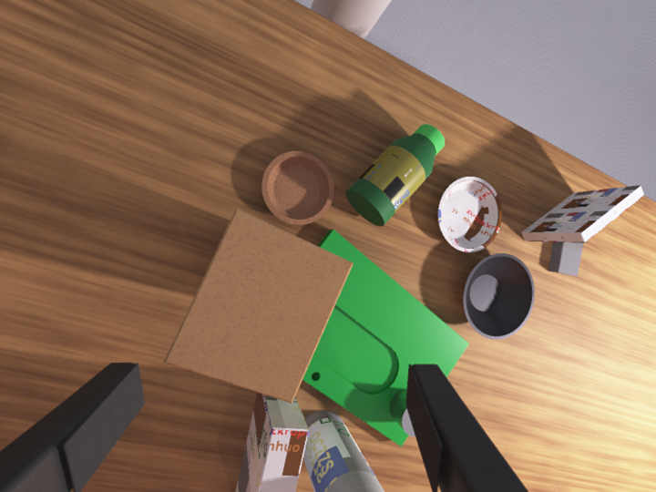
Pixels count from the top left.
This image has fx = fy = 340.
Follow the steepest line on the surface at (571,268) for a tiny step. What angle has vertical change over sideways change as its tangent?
approximately 0°
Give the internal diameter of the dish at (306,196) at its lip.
approximately 0.06 meters
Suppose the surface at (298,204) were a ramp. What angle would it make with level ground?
approximately 0°
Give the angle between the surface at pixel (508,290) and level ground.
approximately 41°
